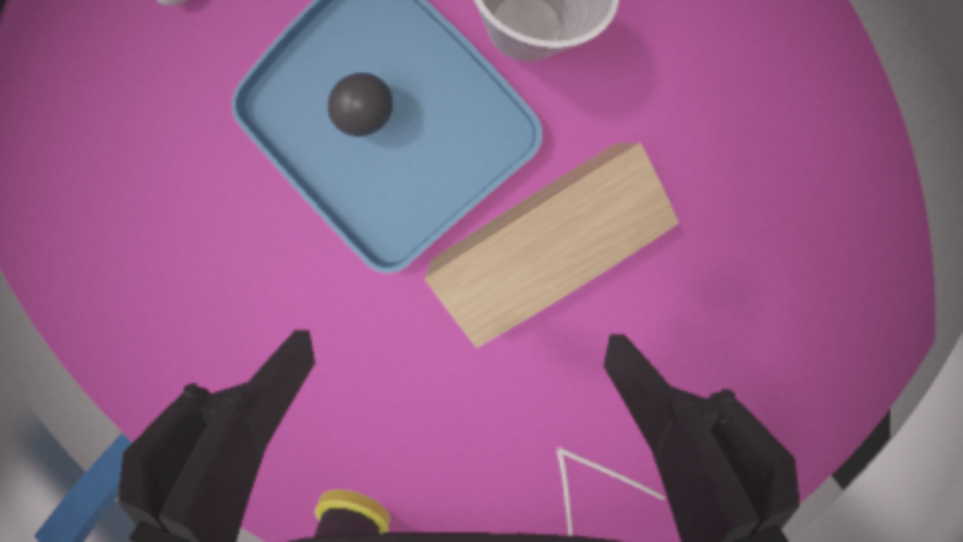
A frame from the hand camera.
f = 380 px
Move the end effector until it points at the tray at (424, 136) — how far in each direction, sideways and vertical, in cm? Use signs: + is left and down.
[+2.5, -7.3]
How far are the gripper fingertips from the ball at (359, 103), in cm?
15.9
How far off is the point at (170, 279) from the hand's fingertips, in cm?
33.1
